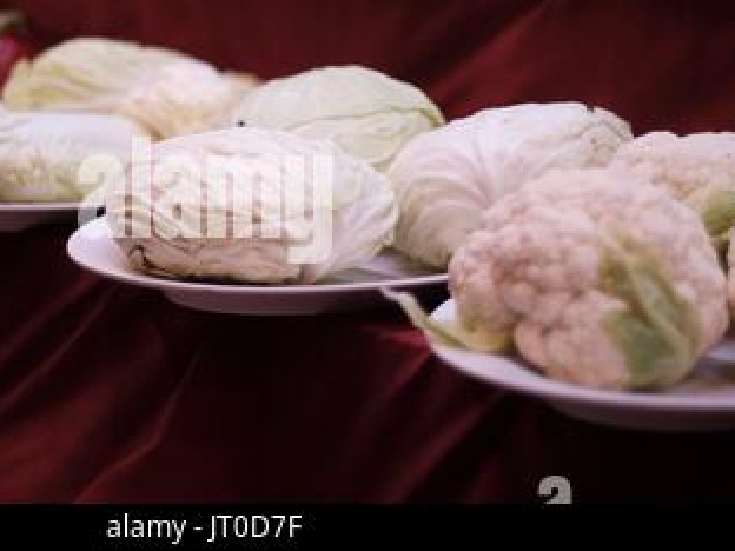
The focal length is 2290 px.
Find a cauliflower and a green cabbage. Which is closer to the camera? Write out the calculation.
Cauliflower: pixel (590, 281), depth ≈ 131.3 cm
Green cabbage: pixel (491, 168), depth ≈ 148.9 cm
Comparison: 131.3 < 148.9
Answer: cauliflower
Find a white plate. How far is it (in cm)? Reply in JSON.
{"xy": [248, 295], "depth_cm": 148.2}
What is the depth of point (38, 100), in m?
2.016
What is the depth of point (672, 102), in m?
1.650
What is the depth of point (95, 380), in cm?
176.5
